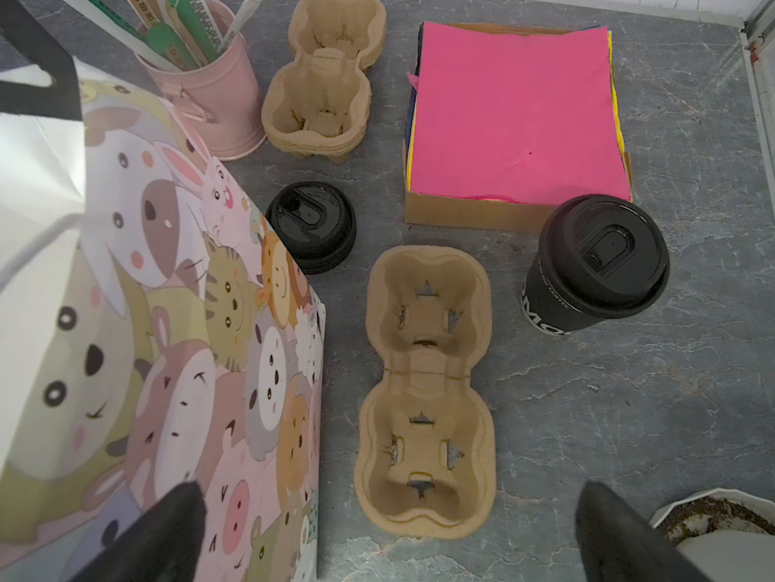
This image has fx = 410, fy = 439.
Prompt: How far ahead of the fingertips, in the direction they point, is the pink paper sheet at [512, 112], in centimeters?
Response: 38.8cm.

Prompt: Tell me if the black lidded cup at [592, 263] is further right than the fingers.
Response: Yes.

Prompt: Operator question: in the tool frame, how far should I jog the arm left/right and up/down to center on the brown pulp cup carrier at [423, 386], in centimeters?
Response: Right: 2.9cm, down: 13.7cm.

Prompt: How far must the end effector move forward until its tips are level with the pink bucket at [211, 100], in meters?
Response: 0.355m.

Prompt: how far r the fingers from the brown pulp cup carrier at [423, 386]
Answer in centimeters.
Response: 24.3cm.

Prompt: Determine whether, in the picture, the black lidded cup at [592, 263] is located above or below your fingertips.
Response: Above.

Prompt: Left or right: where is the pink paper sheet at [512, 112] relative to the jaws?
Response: Right.

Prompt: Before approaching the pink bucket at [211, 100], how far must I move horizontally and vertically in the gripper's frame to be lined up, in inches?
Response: Left: 6.6in, up: 2.0in.

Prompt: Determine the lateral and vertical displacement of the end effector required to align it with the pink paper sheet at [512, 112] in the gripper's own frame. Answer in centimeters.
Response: Right: 12.7cm, up: 3.5cm.

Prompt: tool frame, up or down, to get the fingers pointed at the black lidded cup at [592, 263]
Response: Down.

